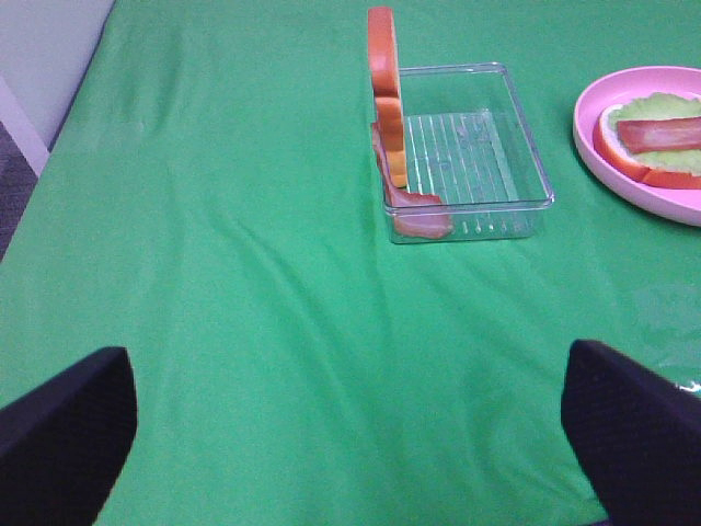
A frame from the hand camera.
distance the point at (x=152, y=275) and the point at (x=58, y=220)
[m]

0.116 m

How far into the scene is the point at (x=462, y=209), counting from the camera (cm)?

42.2 cm

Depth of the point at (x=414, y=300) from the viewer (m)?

0.421 m

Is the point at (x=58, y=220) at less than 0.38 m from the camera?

nope

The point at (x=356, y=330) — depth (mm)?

406 mm

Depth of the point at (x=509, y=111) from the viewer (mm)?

515 mm

